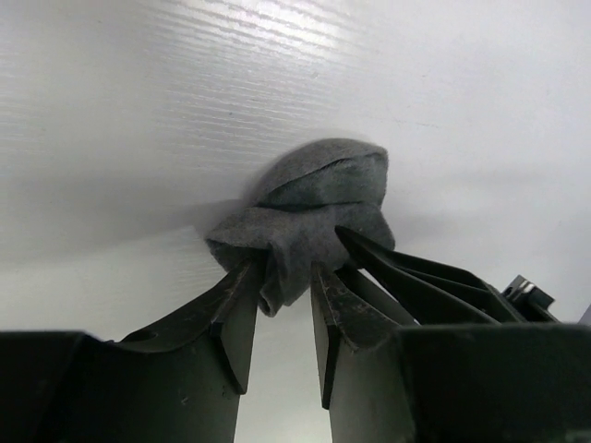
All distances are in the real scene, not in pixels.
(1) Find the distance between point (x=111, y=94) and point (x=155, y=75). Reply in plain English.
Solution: Roughly 17 millimeters.
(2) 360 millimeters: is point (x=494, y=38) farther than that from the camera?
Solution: No
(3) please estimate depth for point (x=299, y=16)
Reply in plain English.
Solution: It's about 143 millimeters away.
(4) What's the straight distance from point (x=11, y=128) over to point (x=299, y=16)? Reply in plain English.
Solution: Straight line: 110 millimeters.
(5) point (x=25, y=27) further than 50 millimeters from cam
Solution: Yes
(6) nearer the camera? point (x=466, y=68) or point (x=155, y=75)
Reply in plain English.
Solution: Point (x=155, y=75) is the nearer one.
